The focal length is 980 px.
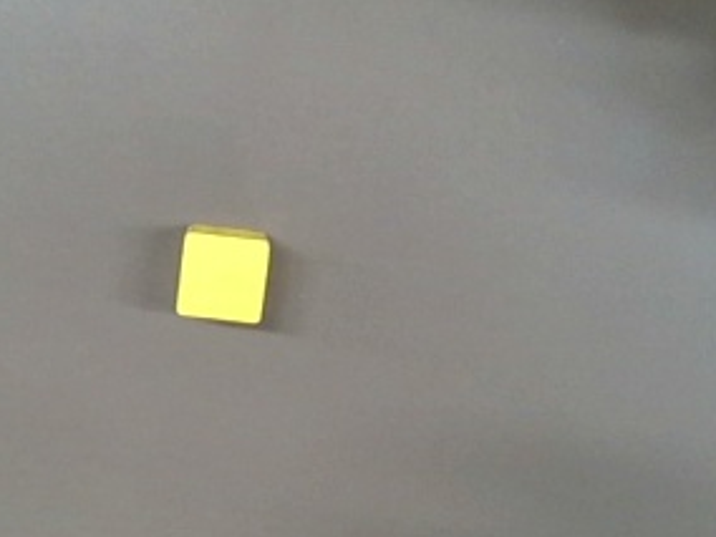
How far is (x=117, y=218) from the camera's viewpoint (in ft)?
1.975

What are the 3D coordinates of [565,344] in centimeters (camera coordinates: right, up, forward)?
(12.9, -4.8, 64.1)

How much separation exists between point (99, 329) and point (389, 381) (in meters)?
0.189

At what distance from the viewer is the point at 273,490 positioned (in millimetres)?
637

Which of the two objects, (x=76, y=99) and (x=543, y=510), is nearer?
(x=76, y=99)

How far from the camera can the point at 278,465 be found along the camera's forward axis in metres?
0.635

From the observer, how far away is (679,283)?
642 mm

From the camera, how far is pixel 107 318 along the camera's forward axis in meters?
0.610

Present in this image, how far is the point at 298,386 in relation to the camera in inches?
24.75

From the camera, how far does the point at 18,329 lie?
1.986ft

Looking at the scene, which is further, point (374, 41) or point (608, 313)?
point (608, 313)

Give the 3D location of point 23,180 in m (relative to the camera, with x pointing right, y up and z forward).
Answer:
(-0.210, 0.056, 0.592)

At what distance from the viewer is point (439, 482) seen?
25.45 inches

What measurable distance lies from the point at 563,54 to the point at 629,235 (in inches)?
4.70

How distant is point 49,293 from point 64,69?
0.142 m

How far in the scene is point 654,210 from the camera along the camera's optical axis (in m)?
0.634

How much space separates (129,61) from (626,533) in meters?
0.440

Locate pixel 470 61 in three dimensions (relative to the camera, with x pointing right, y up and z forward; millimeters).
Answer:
(66, 125, 609)

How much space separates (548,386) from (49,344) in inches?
12.63

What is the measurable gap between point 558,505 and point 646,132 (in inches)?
9.59

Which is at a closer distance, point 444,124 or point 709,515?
point 444,124
